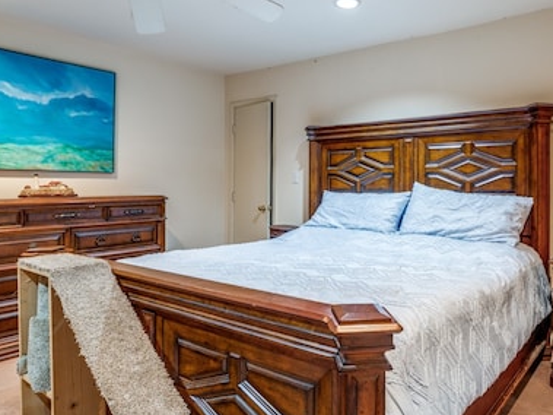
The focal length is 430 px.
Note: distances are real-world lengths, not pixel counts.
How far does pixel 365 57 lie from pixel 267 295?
309cm

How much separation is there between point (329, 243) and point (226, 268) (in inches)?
41.6

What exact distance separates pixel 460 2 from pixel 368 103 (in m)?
1.25

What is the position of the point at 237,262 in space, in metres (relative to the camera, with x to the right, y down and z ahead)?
(-0.18, 0.26, 2.16)

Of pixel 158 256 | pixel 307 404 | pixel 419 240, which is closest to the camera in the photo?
pixel 307 404

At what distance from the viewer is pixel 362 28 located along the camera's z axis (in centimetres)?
326

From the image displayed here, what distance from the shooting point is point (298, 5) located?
2886 mm

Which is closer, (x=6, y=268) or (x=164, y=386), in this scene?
(x=164, y=386)

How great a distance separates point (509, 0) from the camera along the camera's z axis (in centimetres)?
257

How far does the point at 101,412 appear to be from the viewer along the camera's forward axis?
6.30 feet

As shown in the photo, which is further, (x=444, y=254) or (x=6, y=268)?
(x=6, y=268)

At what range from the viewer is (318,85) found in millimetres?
4140

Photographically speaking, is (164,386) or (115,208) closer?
(164,386)

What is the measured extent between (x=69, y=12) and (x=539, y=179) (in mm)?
3528

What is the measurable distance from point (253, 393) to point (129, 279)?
730mm

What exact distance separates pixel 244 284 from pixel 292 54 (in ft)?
9.78

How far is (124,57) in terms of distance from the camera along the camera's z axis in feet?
13.8

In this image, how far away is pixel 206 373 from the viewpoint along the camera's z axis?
57.9 inches

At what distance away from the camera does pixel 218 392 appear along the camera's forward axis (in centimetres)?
142

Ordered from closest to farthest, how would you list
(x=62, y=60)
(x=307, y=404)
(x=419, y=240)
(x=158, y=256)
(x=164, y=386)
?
(x=307, y=404) < (x=164, y=386) < (x=158, y=256) < (x=419, y=240) < (x=62, y=60)

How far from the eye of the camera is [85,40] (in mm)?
3937

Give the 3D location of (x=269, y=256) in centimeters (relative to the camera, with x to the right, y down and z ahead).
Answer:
(-2, 26, 236)

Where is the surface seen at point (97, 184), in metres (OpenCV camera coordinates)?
(-1.55, -0.22, 4.12)
